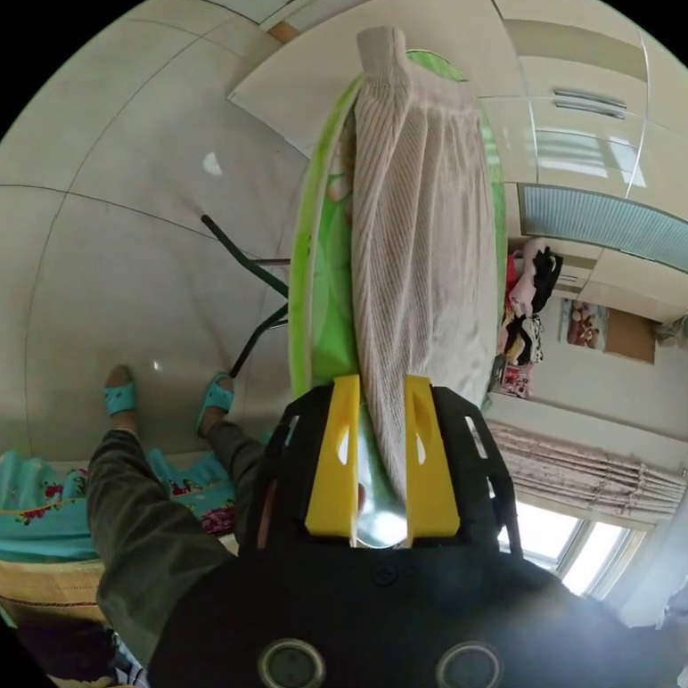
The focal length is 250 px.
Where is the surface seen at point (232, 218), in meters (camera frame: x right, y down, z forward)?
(-0.450, -0.504, 0.897)

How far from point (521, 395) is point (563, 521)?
1518mm

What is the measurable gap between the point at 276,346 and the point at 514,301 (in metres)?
1.344

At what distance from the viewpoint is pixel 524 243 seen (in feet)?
4.125

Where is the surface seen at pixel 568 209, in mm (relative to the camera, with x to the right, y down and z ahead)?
(1044, -715, 812)

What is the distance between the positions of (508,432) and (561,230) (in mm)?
1753

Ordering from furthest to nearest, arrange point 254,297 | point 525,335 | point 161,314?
point 525,335 → point 254,297 → point 161,314

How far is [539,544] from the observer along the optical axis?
1555mm

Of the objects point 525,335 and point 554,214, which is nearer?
point 554,214

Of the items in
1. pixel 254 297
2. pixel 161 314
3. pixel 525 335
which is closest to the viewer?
pixel 161 314

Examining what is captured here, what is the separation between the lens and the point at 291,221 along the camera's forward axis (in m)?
1.125

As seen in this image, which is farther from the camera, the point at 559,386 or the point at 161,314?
the point at 559,386

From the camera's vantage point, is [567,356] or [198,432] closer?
[198,432]

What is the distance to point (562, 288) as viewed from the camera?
1561 mm

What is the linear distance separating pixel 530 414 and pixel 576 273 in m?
1.358

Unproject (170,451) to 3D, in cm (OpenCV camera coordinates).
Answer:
(-67.3, 37.3, 77.2)

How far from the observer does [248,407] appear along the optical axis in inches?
41.29

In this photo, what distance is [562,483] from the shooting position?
1.433 m

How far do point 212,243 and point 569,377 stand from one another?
112.76 inches

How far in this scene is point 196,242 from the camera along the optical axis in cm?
80.7

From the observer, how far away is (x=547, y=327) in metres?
1.975

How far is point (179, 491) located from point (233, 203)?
39.45 inches

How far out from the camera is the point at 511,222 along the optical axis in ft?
3.722
